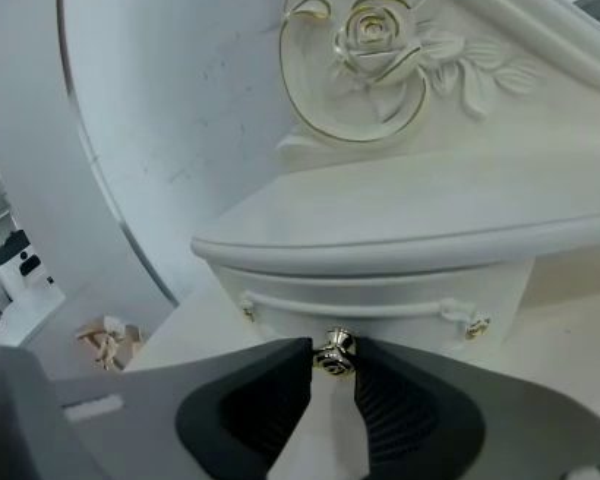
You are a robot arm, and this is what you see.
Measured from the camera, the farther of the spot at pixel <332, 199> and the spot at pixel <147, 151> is the spot at pixel <147, 151>.
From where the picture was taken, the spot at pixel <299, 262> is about 91 millimeters away.
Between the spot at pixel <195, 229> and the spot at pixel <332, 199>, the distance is 394 millimeters.
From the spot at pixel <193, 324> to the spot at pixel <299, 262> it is 187 millimeters.
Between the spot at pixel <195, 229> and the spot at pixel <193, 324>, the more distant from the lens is the spot at pixel <195, 229>.
